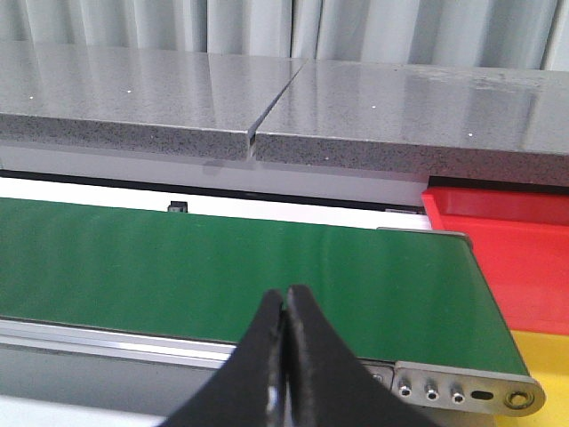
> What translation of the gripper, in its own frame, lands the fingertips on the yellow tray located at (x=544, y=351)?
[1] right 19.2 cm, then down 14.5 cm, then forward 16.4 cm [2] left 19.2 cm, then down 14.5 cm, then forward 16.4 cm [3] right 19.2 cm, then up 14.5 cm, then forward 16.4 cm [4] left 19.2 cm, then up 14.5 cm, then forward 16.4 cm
[1] right 19.2 cm, then down 14.5 cm, then forward 16.4 cm
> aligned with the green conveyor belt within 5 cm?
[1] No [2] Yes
[1] No
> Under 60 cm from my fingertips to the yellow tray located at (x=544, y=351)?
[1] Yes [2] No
[1] Yes
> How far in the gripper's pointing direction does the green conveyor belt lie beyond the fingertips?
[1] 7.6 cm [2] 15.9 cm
[2] 15.9 cm
